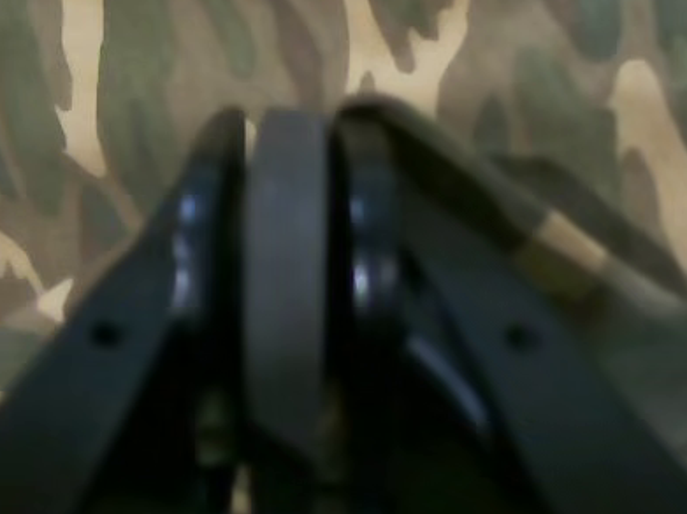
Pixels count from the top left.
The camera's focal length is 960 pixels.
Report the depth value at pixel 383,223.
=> Approximately 9.6 cm.
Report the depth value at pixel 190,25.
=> Approximately 17.1 cm.
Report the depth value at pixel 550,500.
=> Approximately 6.6 cm.
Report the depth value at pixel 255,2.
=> Approximately 16.6 cm.
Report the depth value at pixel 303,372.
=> Approximately 9.3 cm.
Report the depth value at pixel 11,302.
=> Approximately 19.3 cm.
